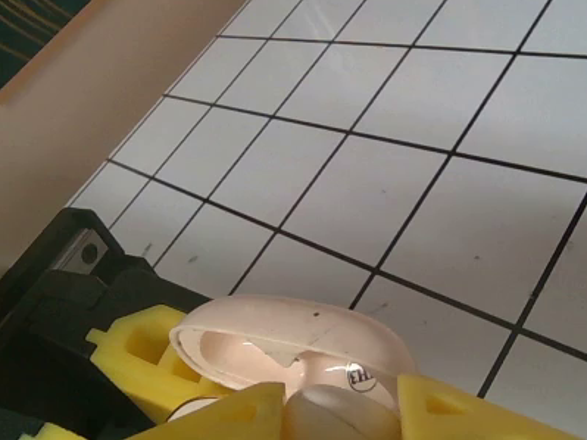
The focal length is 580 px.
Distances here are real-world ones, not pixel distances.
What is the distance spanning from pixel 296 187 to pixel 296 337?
35.9 centimetres

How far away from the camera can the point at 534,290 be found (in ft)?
1.008

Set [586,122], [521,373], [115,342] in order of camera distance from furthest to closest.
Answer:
1. [586,122]
2. [521,373]
3. [115,342]

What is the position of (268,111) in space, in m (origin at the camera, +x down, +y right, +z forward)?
(-0.103, -0.023, 0.549)

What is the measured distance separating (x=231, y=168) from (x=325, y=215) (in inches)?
5.27

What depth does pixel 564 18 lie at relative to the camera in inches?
16.34

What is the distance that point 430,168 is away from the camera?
398 millimetres

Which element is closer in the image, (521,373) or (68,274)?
(68,274)

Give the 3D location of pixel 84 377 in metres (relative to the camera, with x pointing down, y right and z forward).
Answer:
(0.039, -0.052, 0.150)

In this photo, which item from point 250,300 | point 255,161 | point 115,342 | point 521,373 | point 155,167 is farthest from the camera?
point 155,167

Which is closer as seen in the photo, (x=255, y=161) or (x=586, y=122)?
(x=586, y=122)

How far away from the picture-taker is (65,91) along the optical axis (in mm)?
688

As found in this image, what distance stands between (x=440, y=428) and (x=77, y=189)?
65.8 cm

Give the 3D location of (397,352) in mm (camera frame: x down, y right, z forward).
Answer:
(23, 19, 103)

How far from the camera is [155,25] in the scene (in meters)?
0.738

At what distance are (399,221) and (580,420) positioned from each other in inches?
6.53

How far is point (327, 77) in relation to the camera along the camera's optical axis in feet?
1.746

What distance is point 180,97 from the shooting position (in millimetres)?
661

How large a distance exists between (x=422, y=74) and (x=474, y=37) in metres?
0.051

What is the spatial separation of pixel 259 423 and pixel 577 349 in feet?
0.820

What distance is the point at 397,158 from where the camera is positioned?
0.421 metres

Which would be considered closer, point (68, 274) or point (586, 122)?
point (68, 274)

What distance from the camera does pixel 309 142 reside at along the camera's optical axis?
48.8 centimetres
